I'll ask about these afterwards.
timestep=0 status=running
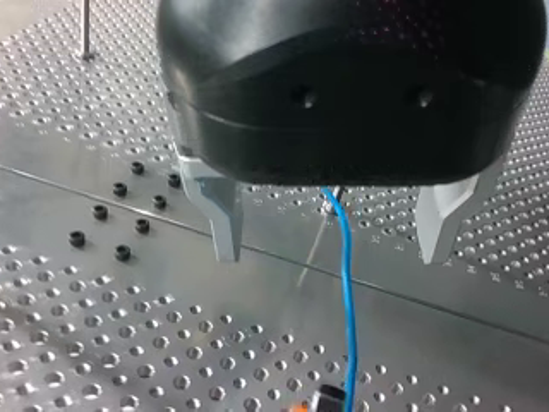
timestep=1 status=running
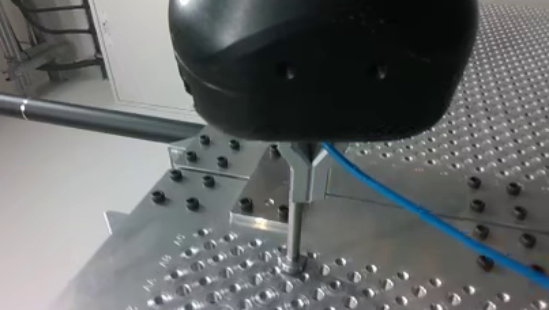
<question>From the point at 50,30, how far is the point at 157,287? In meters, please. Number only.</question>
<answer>2.066</answer>
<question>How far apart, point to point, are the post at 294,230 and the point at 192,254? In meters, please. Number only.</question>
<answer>0.077</answer>
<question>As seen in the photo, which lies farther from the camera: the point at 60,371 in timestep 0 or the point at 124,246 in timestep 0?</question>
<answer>point at 124,246 in timestep 0</answer>
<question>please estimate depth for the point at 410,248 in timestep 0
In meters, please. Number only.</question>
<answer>0.421</answer>
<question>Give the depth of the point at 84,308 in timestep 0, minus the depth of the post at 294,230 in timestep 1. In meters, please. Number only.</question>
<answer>0.053</answer>
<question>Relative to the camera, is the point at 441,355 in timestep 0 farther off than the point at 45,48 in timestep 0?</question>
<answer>nope</answer>
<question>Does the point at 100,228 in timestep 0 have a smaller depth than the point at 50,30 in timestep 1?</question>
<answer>yep</answer>
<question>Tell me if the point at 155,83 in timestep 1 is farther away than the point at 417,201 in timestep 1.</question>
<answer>yep</answer>
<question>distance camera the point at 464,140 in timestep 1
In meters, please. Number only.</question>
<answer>0.405</answer>
